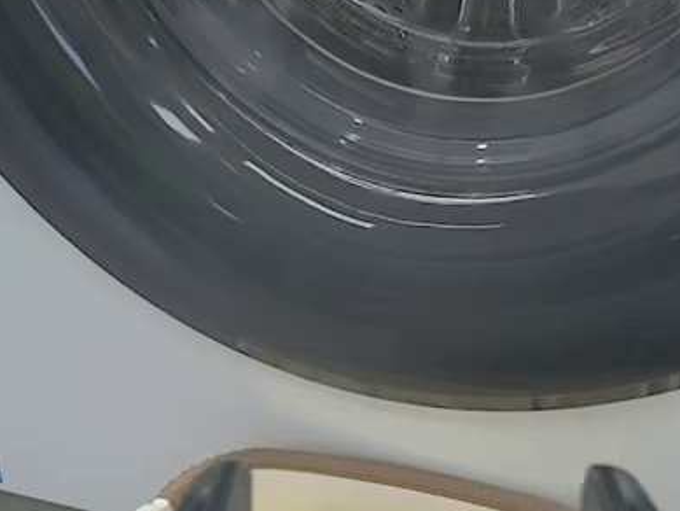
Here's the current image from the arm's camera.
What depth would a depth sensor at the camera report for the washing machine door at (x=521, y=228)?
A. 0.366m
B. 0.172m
A. 0.366m
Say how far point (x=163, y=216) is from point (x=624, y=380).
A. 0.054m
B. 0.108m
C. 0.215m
C. 0.215m
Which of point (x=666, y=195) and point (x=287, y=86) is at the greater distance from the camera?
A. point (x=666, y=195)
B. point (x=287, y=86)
B. point (x=287, y=86)
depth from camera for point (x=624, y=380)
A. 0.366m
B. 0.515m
A. 0.366m
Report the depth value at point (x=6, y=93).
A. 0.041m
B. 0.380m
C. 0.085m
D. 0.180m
B. 0.380m
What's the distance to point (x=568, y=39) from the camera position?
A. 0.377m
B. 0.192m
A. 0.377m
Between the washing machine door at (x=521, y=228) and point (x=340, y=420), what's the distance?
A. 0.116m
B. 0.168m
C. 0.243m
B. 0.168m
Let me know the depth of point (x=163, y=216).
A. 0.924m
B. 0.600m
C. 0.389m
C. 0.389m
